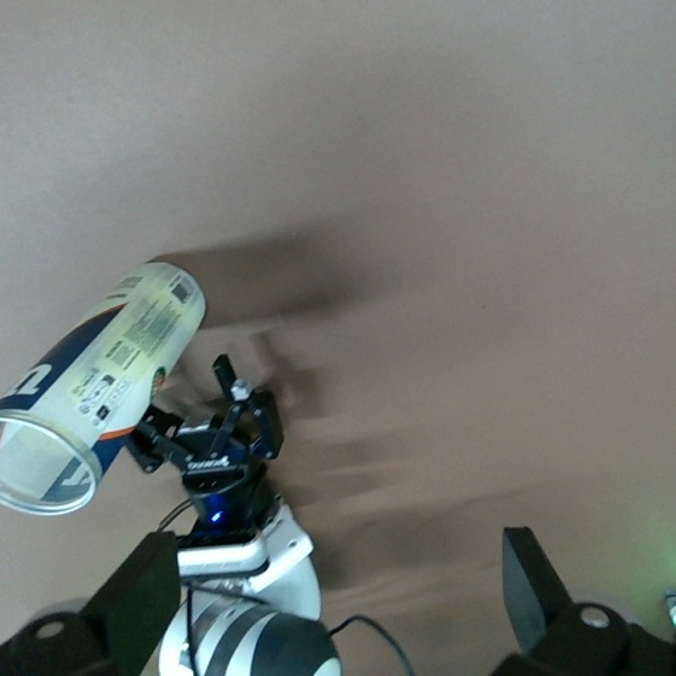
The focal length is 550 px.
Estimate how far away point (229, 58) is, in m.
0.379
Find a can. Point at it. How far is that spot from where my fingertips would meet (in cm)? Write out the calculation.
Where the fingertips would meet: at (342, 537), depth: about 16.4 cm
Can: at (41, 448), depth: about 35.8 cm
Ahead = object depth - fingertip depth = 35.8 - 16.4 = 19.4 cm
Right of the fingertips: about -21.0 cm
Down from the fingertips: about 1.3 cm
Total distance = sqrt(ahead^2 + right^2 + down^2) = sqrt(19.4^2 + (-21.0)^2 + 1.3^2) = 28.6 cm
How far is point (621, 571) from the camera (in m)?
0.622
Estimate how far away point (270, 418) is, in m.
0.446
